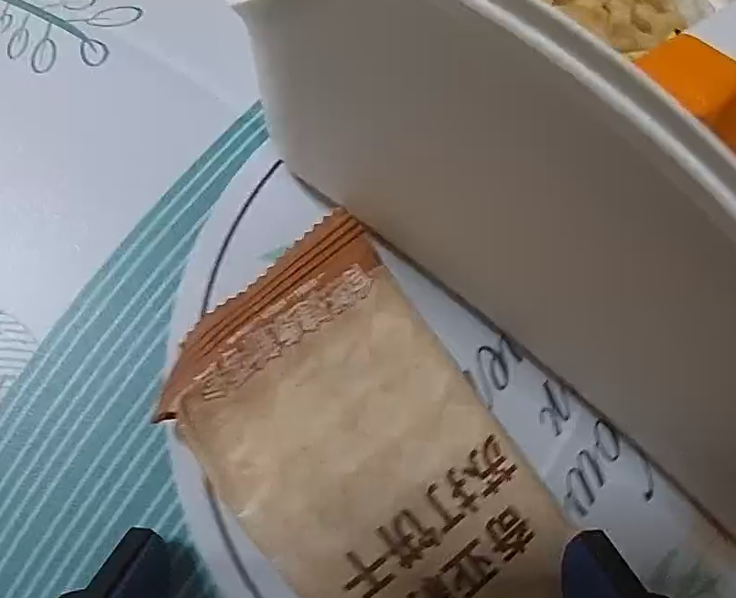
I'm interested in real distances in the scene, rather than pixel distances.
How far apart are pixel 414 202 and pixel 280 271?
35mm

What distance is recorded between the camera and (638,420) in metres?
0.116

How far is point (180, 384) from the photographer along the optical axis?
115mm

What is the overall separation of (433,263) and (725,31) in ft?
0.293

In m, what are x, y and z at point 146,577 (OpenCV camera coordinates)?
(-0.042, 0.051, 0.091)

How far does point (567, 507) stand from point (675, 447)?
31mm

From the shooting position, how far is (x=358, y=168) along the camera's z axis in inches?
4.34

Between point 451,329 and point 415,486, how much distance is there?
0.132ft

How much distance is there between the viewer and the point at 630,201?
0.068 metres

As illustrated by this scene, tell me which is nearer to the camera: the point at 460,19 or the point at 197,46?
the point at 460,19

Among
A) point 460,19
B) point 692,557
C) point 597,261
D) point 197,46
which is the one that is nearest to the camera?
point 460,19

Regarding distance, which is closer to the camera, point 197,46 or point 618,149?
point 618,149

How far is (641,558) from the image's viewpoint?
125mm

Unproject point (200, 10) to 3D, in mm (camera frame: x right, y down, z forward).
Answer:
(-51, -92, 155)

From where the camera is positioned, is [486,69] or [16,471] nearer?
[486,69]

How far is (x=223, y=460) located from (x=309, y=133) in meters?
0.069

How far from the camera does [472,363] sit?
0.133m

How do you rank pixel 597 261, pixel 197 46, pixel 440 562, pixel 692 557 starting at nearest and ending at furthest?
pixel 597 261 < pixel 440 562 < pixel 692 557 < pixel 197 46

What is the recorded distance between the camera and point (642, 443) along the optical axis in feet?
0.407

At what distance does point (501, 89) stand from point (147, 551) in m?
0.098

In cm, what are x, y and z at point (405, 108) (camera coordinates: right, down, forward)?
(0.6, -3.0, 8.4)

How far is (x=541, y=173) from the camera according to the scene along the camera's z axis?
0.250 feet

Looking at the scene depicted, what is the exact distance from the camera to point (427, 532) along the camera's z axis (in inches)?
4.27
